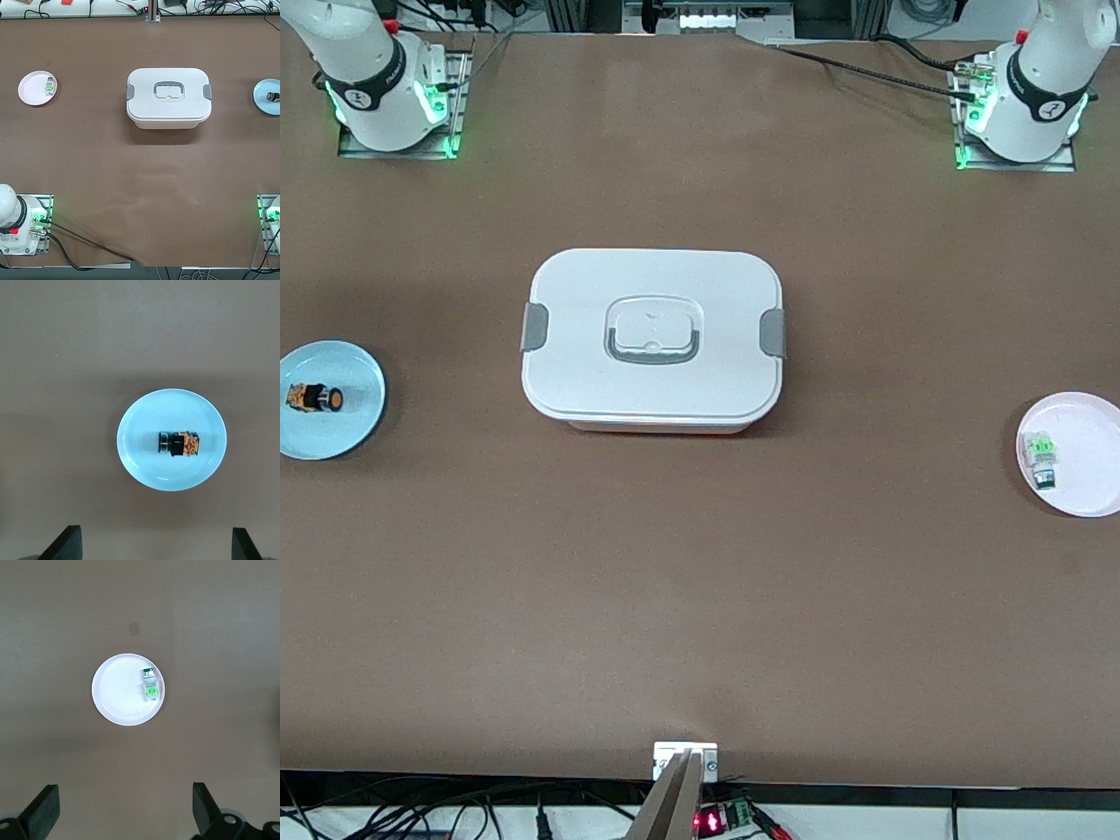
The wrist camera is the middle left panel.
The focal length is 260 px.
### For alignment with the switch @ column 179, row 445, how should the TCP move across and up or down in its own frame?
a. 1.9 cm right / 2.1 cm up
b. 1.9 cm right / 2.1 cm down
a

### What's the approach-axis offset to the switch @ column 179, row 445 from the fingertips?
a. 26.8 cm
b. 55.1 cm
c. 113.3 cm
a

